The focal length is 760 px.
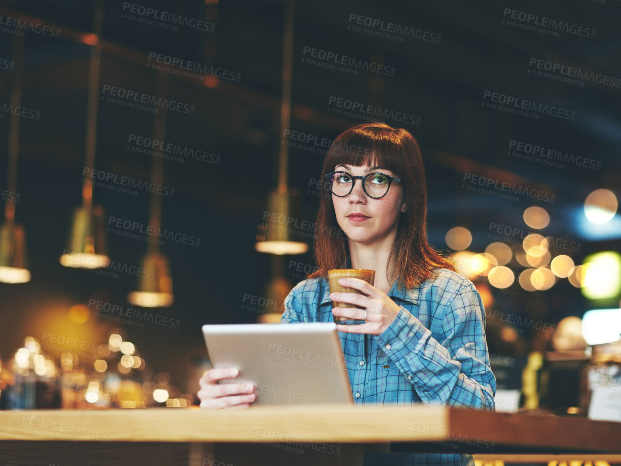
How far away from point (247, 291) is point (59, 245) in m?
2.91

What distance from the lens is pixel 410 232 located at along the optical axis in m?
2.18

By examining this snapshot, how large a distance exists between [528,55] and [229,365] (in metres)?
5.35

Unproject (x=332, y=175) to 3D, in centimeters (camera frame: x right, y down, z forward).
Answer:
(6, -16, 213)

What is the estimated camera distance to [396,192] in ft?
6.94

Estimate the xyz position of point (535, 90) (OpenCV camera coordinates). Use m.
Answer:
(2.10, -1.32, 7.05)

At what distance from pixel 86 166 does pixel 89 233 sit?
10.3ft

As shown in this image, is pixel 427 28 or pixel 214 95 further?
pixel 214 95

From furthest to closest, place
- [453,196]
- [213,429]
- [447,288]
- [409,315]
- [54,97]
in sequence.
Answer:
1. [453,196]
2. [54,97]
3. [447,288]
4. [409,315]
5. [213,429]

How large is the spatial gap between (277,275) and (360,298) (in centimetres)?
711

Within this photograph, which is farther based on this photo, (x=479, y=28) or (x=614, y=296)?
(x=614, y=296)

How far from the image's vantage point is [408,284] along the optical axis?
211cm

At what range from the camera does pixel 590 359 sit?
13.6ft

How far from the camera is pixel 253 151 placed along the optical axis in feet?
28.4

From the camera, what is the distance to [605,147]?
8621 mm

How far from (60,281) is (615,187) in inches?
257

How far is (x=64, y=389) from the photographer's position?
486 cm

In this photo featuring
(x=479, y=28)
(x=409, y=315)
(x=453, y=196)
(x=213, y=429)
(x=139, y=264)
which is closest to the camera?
(x=213, y=429)

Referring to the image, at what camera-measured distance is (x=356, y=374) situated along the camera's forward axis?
6.72 feet

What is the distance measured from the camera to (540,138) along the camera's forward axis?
8128mm

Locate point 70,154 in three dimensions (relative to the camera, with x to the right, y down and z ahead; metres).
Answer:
(-2.52, -0.82, 7.94)

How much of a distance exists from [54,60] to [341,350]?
5.75m

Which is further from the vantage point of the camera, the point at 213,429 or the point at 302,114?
the point at 302,114
